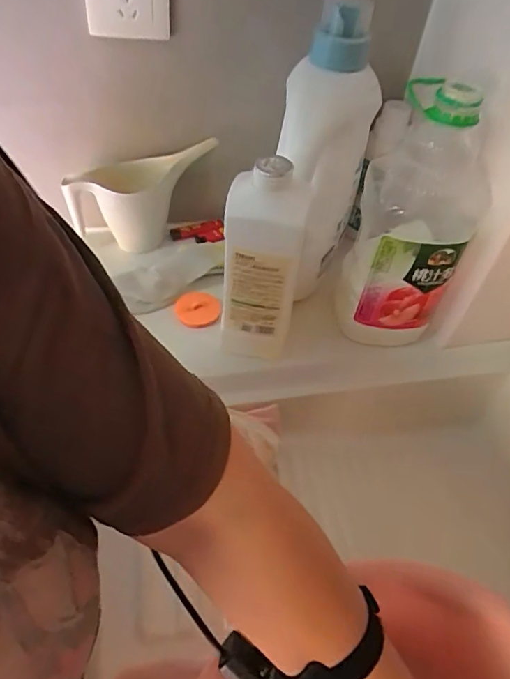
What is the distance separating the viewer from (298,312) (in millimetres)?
657

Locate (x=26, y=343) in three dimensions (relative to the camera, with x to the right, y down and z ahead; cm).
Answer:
(-9.4, 0.2, 20.2)

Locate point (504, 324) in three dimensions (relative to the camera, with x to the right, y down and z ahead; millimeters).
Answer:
(461, -28, 918)

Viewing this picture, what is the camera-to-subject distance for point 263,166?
0.45 meters

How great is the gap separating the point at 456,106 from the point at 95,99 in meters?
0.39

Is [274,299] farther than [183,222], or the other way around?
[183,222]

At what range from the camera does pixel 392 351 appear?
624 mm

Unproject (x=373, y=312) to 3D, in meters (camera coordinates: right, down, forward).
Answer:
(0.136, -0.031, 0.572)

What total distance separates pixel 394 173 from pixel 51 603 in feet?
1.50

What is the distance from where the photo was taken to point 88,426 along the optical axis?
0.23m

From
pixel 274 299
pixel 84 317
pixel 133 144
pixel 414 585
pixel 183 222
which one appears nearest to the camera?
pixel 84 317

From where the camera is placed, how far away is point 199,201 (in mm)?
725

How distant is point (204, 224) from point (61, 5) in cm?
31.3

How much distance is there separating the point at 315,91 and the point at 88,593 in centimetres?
54.8

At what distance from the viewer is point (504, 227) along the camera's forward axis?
53.0 cm

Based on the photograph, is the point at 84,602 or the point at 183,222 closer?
the point at 84,602

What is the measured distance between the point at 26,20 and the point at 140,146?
0.18 m

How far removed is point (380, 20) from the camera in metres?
0.78

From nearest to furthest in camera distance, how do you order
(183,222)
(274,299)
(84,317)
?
(84,317)
(274,299)
(183,222)

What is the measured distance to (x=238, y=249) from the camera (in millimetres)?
485

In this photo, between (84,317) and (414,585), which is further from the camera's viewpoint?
(414,585)

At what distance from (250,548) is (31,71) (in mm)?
540

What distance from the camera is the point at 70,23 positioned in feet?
1.76
